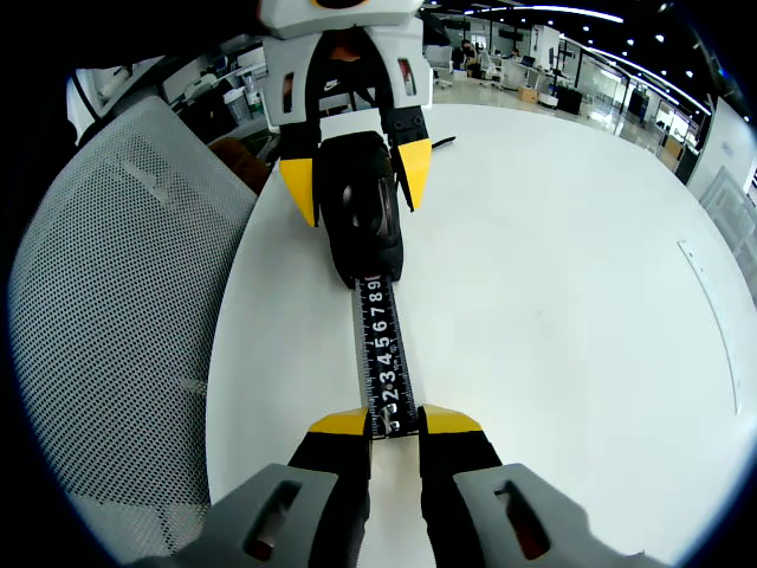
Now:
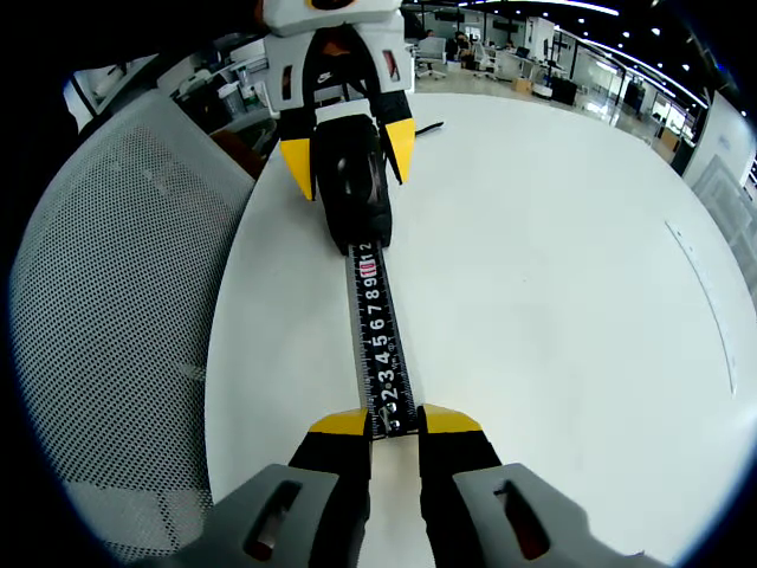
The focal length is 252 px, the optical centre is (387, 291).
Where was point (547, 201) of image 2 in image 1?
[556, 221]
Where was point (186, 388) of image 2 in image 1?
[188, 402]
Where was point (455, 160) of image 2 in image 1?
[464, 176]
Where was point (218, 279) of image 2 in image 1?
[219, 297]
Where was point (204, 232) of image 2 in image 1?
[204, 248]
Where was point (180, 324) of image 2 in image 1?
[180, 339]
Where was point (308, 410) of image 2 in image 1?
hidden
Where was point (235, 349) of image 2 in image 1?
[236, 373]
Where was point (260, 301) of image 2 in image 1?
[261, 324]
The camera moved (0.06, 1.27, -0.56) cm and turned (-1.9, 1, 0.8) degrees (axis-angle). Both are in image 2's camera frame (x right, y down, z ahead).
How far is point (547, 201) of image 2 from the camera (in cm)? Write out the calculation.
In image 1: (556, 221)
Lens distortion: too large to triangulate
Depth by eye: about 20.7 cm
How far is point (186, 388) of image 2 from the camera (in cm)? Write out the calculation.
In image 1: (188, 402)
Lens distortion: too large to triangulate
Depth by eye: about 14.2 cm
